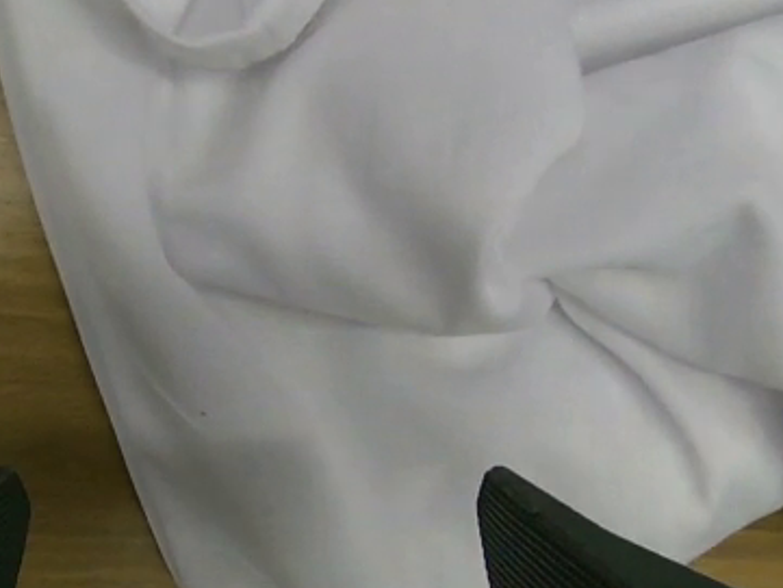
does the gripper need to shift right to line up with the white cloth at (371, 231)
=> Yes.
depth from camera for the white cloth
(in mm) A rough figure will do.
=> Approximately 174mm.
